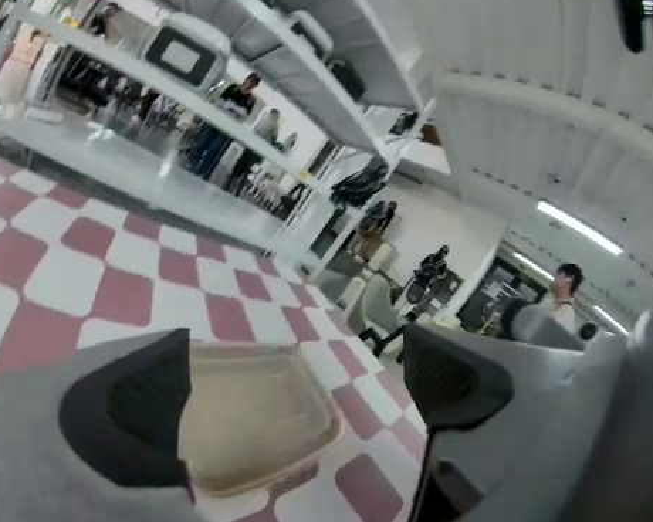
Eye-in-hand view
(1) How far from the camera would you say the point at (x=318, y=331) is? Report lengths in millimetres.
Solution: 437 mm.
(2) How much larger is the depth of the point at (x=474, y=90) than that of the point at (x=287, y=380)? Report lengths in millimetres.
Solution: 1588 mm.
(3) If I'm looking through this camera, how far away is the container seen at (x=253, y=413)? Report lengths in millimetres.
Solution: 204 mm.
